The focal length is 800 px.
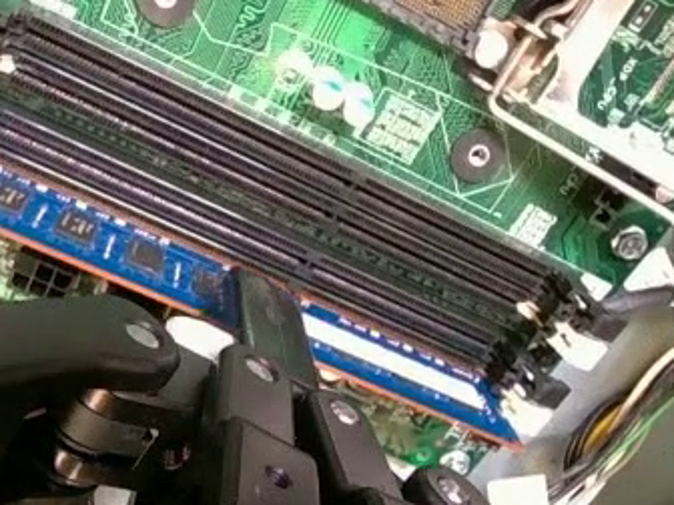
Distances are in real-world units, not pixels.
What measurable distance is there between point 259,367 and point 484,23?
0.092m

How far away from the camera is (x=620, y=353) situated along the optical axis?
0.223 metres

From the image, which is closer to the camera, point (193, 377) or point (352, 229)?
point (193, 377)

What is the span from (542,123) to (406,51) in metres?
0.033

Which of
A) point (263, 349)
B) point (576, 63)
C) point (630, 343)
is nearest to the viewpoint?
point (263, 349)

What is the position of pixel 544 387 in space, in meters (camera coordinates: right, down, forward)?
(0.047, 0.032, 0.189)

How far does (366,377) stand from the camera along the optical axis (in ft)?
0.557

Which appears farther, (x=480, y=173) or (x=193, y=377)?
(x=480, y=173)

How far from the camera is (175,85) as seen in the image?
16.4cm

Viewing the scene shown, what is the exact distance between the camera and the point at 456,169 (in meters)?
0.185

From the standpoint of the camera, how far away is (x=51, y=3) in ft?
0.522

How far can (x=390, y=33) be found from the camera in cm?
17.2

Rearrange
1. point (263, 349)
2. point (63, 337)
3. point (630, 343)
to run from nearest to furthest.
1. point (63, 337)
2. point (263, 349)
3. point (630, 343)

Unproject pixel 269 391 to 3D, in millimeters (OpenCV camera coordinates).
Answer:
(-10, 20, 113)

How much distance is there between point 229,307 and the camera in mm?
148

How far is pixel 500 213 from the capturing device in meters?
0.191

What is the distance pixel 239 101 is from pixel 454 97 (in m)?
0.046

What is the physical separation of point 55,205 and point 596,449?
152 mm

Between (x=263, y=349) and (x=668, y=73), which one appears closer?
(x=263, y=349)

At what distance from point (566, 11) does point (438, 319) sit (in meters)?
0.071

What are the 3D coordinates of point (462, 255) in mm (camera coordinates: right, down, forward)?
(28, 1, 189)

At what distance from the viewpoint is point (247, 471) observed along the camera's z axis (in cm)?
8.7
